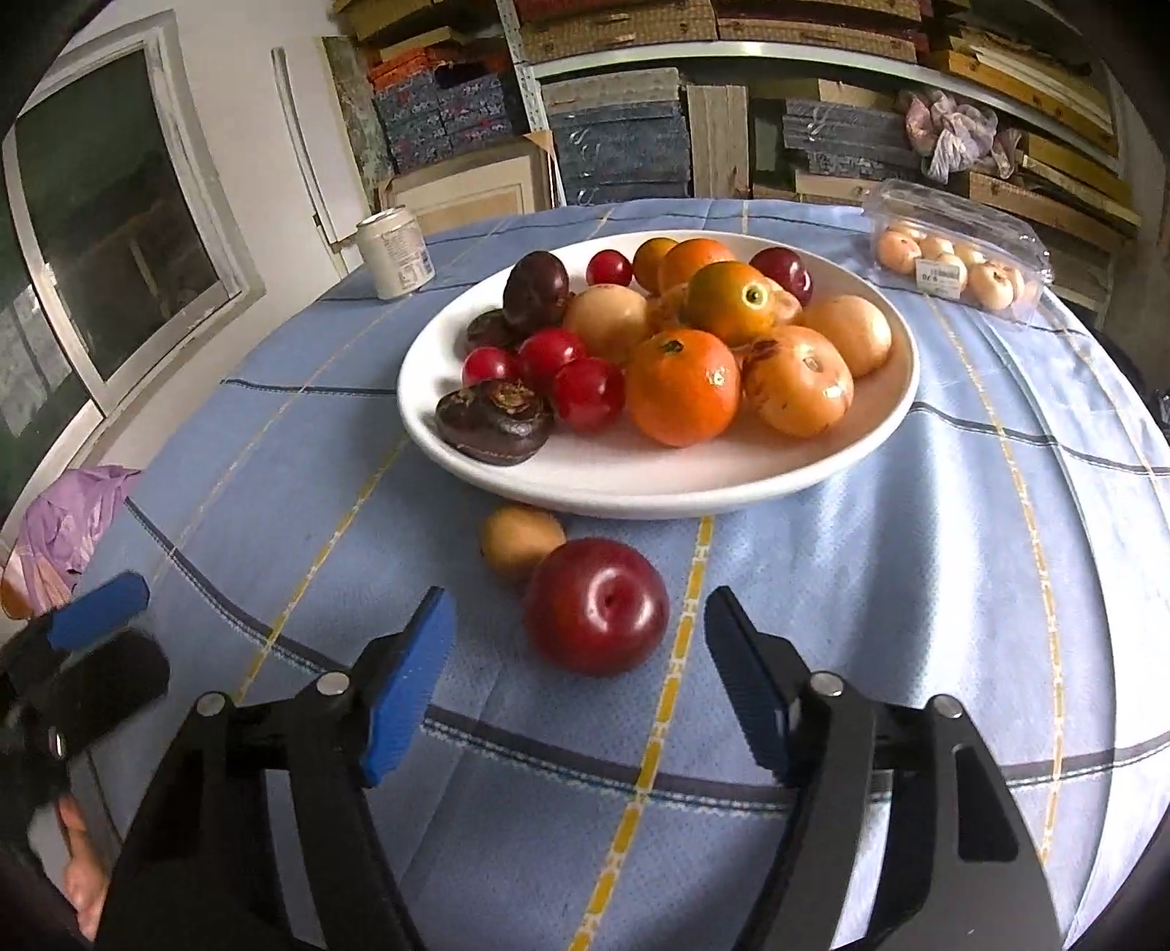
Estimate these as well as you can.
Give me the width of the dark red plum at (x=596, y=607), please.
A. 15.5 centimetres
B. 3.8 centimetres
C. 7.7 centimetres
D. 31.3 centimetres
B.
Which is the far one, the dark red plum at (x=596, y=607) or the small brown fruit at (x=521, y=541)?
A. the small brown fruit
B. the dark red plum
A.
